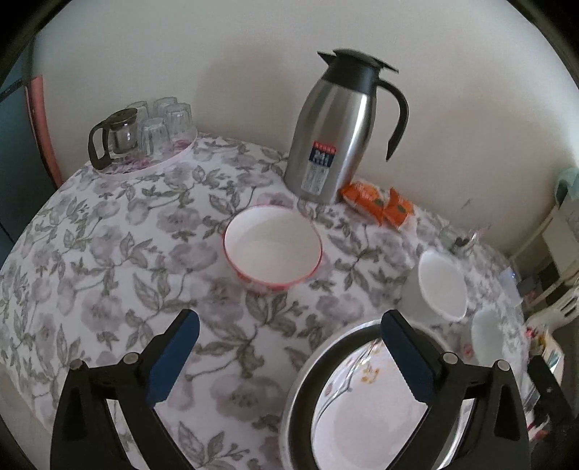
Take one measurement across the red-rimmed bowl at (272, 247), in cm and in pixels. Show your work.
Physical size ≈ 11.8 cm
Edges: (246, 209), (298, 283)
Size in the image = √((298 - 246)² + (283 - 209)²) = 90 px
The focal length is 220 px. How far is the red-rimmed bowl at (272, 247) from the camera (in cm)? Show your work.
Distance from the camera = focal length · physical size / size in the image = 220 · 11.8 / 90 = 28.8 cm
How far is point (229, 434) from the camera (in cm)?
16.6
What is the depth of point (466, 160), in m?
0.385
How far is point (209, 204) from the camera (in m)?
0.347
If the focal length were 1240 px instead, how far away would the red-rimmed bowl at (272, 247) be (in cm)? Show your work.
Distance from the camera = focal length · physical size / size in the image = 1240 · 11.8 / 90 = 162.6 cm
